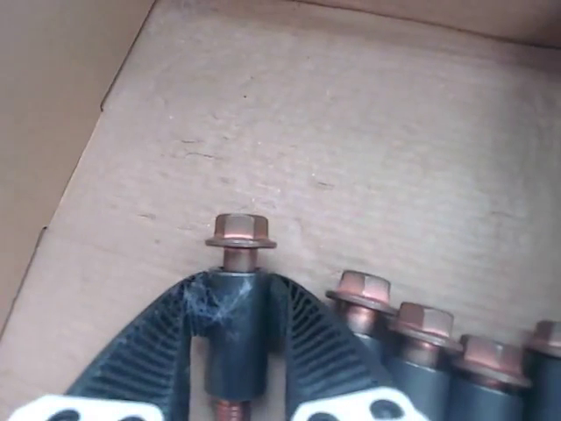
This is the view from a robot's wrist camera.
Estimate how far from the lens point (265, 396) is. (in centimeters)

The depth is 12.1 centimeters.

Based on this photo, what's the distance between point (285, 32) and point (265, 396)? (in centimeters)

I get 13.7 centimeters.

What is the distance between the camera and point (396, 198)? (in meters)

Maybe 0.145 meters.

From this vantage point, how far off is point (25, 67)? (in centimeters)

Somewhere near 13.9 centimeters.

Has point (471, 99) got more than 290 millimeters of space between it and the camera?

Nope.

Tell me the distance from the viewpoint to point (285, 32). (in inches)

Point (285, 32) sits about 6.6 inches away.

